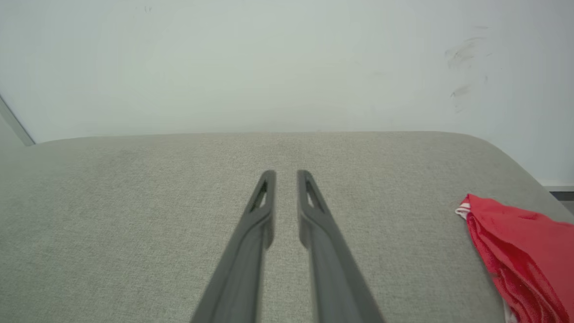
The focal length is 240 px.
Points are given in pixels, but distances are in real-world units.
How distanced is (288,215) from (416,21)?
526 mm

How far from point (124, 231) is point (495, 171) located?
538mm

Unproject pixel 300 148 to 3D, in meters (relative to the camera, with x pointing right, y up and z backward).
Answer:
(0.024, 0.025, -0.434)

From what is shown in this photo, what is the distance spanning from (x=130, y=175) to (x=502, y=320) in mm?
507

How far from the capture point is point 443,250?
0.819ft

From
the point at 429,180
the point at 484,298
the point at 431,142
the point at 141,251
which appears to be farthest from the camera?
the point at 431,142

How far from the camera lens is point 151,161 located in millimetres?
426

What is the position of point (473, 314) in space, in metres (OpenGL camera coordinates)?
(0.164, -0.135, -0.201)

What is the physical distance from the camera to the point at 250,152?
0.430 meters

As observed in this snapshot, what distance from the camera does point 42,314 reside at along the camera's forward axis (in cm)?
21.6

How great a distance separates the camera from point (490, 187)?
33.0 centimetres

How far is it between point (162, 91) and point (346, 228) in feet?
2.118

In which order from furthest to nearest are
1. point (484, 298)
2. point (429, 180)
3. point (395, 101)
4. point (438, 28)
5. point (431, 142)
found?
point (395, 101) → point (438, 28) → point (431, 142) → point (429, 180) → point (484, 298)

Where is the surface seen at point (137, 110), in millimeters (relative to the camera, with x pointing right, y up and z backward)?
(-458, 158, -712)

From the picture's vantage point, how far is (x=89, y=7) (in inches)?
22.32

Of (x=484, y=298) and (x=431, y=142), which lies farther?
(x=431, y=142)

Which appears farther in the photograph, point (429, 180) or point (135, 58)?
point (135, 58)

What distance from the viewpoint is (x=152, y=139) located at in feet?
1.726

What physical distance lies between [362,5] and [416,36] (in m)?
0.142

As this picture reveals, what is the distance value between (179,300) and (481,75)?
2.468ft

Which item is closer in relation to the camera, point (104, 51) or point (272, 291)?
point (272, 291)

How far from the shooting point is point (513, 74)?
1.824 feet

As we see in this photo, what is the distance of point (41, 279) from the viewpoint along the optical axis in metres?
0.243
